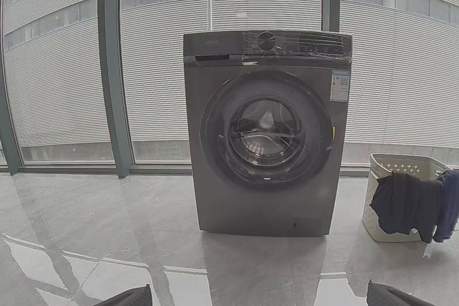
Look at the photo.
So the gripper opens to 45 centimeters. Is the washing machine @ <268, 94> too wide for it? Answer: Yes
For a robot that picked up the laundry basket @ <418, 165>, which way would it carry it to reach the washing machine @ <268, 94>, left or right in the frame? Answer: Left
To reach the laundry basket @ <418, 165>, which vertical direction in the picture must the washing machine @ <268, 94> travel? Answer: Down
